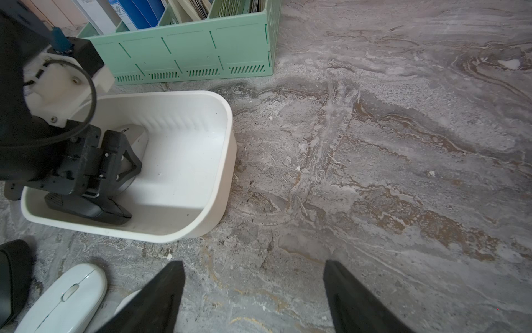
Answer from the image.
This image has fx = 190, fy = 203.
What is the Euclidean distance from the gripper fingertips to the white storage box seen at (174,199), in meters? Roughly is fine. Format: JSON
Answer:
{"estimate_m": 0.19}
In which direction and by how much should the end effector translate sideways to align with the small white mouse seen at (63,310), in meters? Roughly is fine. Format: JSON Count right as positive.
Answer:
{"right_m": -0.20}
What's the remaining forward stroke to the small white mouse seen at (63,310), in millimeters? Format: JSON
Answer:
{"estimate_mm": 45}
